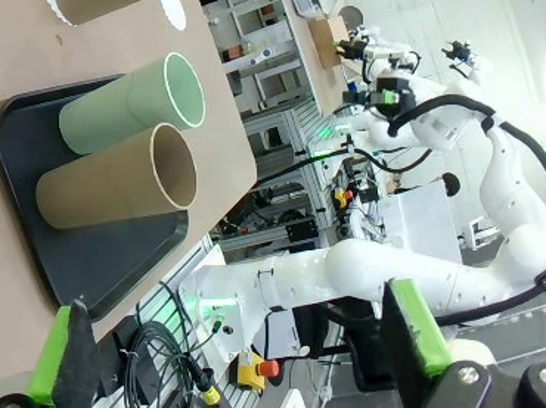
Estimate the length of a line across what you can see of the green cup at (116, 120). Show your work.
Physical span ≈ 17.3 cm
Opposite edges: (67, 143), (198, 82)
Span in the image = √((198 − 67)² + (143 − 82)²) = 145 px
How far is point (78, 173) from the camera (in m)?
0.53
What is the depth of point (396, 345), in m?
0.11
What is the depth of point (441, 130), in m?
1.08
